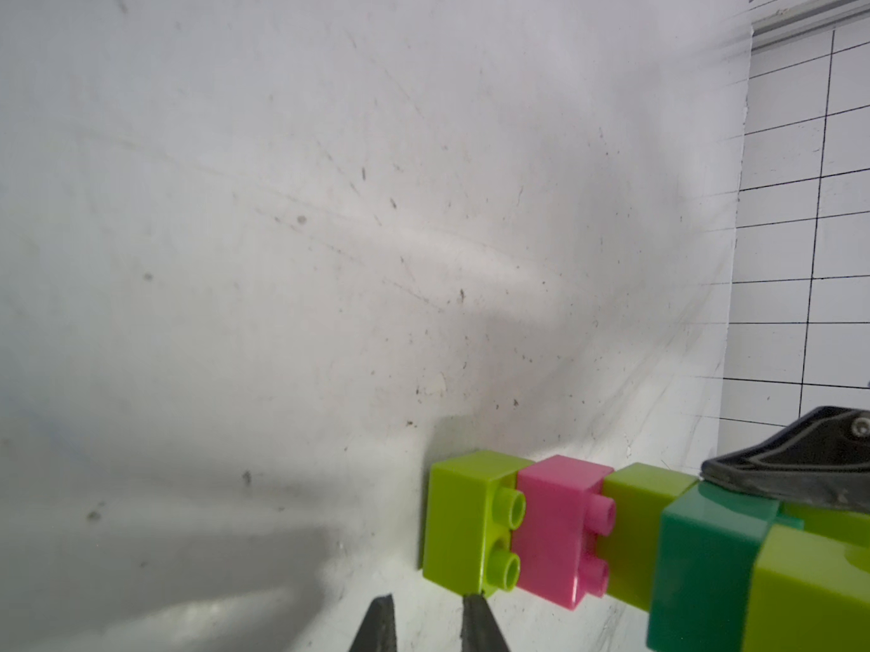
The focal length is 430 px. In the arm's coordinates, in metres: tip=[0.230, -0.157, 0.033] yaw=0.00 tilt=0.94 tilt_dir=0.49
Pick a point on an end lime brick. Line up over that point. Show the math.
End lime brick: at (465, 524)
Where the gripper would land: (355, 584)
Error right in the image ~ 0.024 m
Error up in the image ~ 0.011 m
Image right, in the arm's axes = (cos(yaw), sin(yaw)) = (cos(0.00), sin(0.00)) = (1.000, 0.000)
Image up, in the arm's axes = (-sin(yaw), cos(yaw)) = (0.000, 1.000)
Move = error right * image right + error up * image up = 0.024 * (1.000, 0.000) + 0.011 * (0.000, 1.000) = (0.024, 0.011) m
New position = tip + move = (0.230, -0.157) + (0.024, 0.011) = (0.254, -0.146) m
Length of the move = sqrt(0.024**2 + 0.011**2) = 0.026 m
Lined up already (within 0.02 m)? 0.026 >= 0.02, so no
